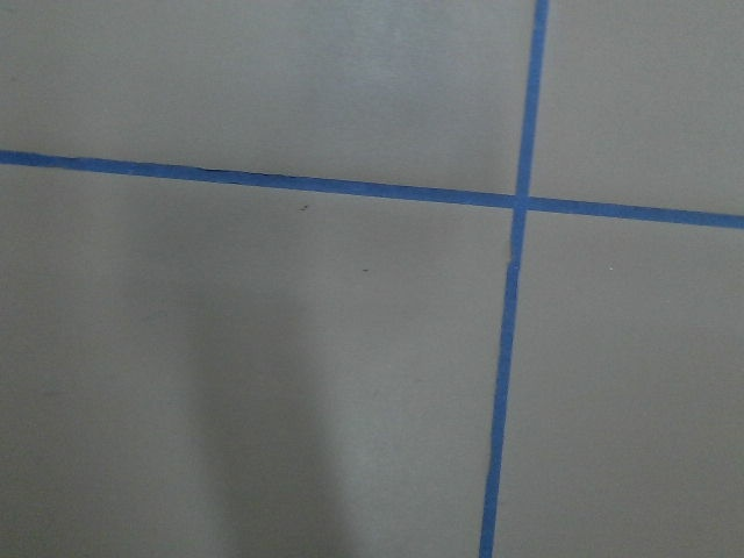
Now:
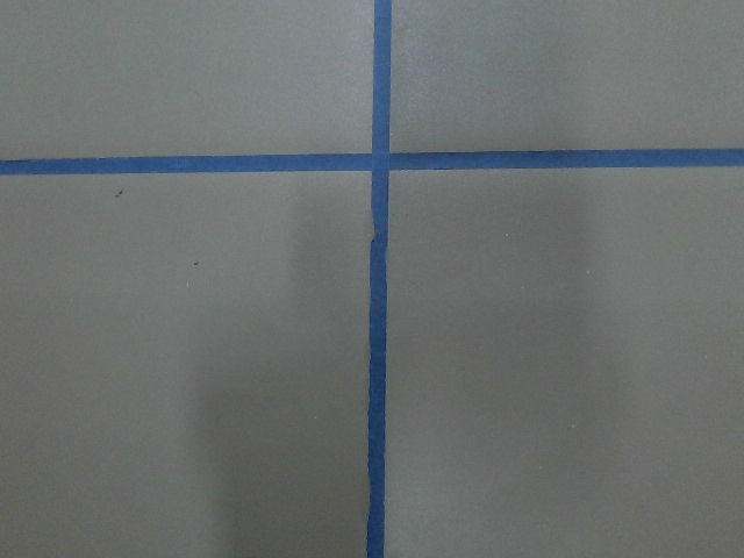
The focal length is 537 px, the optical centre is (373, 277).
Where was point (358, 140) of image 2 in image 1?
[504, 184]
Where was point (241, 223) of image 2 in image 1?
[404, 241]
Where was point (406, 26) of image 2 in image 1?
[550, 95]
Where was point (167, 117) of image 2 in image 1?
[349, 148]
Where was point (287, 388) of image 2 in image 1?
[432, 374]
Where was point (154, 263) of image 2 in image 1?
[330, 266]
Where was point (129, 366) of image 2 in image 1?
[304, 348]
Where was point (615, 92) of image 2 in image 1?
[704, 166]
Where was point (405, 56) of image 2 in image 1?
[546, 119]
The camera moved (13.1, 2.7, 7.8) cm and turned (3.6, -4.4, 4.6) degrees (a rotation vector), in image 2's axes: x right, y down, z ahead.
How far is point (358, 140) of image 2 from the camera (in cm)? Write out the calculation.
Match in image 1: (504, 184)
Lens distortion: small
Without the rotation = (504, 184) rotated by (-3.6, 4.4, -4.6) degrees = (540, 205)
Shift in x = 540 − 358 = 182 px
Pixels from centre = 540 − 373 = 167 px
Depth = (focal length × move right − pixels from centre × move ahead) / shift = (537 × 13.1 − 167 × 7.8) / 182 = (7034.7 − 1302.6) / 182 = 5732.1 / 182 = 31.5 cm
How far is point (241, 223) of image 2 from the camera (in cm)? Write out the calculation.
Match in image 1: (404, 241)
Lens distortion: small
Without the rotation = (404, 241) rotated by (-3.6, 4.4, -4.6) degrees = (444, 271)
Shift in x = 444 − 241 = 203 px
Pixels from centre = 444 − 373 = 71 px
Depth = (focal length × move right − pixels from centre × move ahead) / shift = (537 × 13.1 − 71 × 7.8) / 203 = (7034.7 − 553.8) / 203 = 6480.9 / 203 = 31.9 cm
